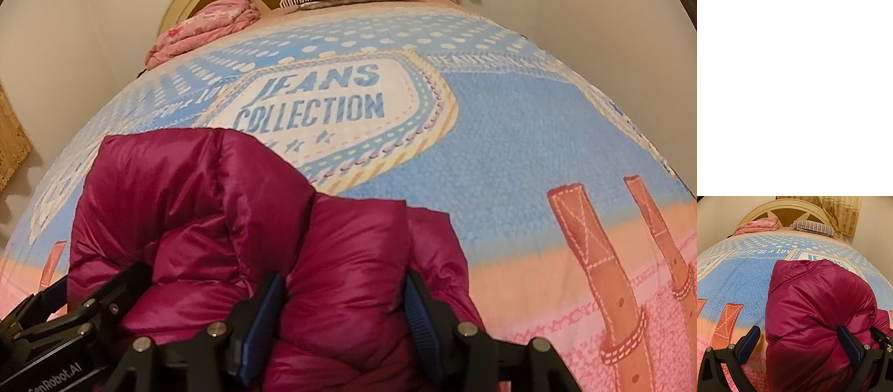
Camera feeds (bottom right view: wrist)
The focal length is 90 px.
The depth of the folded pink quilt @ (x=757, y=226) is 842 mm.
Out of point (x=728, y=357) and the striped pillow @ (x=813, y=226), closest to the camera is point (x=728, y=357).
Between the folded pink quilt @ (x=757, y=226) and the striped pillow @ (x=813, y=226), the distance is 676 mm.
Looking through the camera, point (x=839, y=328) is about 92 mm away.
